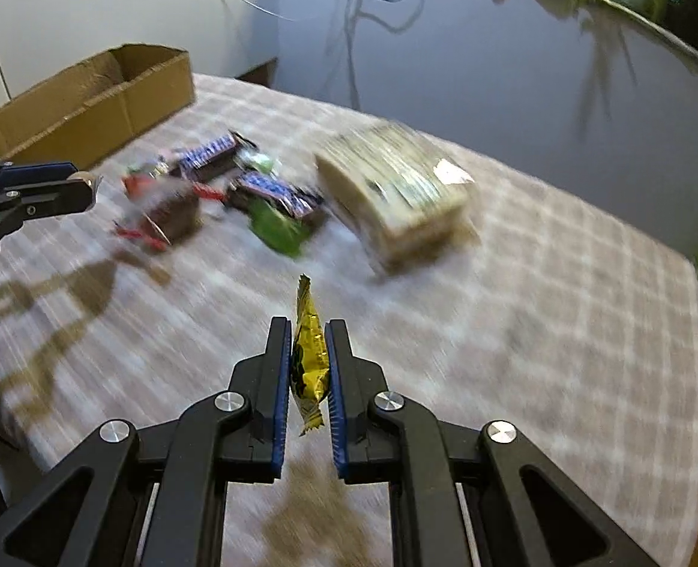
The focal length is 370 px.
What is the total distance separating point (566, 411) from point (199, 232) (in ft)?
0.894

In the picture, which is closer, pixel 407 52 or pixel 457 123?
pixel 407 52

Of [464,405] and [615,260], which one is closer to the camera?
[464,405]

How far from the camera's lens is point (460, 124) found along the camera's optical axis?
0.695 metres

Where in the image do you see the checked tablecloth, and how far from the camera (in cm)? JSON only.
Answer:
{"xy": [540, 308], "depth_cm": 23.3}

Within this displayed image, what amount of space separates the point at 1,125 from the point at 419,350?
0.495 m

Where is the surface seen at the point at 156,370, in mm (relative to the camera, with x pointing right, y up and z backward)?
(-105, -51, -182)

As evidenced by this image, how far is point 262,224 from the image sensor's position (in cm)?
24.6

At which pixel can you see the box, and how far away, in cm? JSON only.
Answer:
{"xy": [83, 110], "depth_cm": 23.6}

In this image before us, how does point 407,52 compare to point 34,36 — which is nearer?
point 34,36

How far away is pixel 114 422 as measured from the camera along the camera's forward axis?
6.4 cm

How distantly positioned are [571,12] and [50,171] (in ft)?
2.448

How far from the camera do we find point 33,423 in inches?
5.64

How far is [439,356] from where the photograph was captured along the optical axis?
0.208 m

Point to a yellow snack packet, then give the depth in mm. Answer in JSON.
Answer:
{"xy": [308, 361], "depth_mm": 101}

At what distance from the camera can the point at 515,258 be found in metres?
0.258

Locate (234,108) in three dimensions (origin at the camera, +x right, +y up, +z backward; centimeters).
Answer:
(-12.1, 18.9, -35.4)

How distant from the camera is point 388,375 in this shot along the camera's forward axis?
19.8 cm

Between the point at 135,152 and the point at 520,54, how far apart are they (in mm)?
647

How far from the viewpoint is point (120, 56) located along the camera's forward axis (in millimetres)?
362
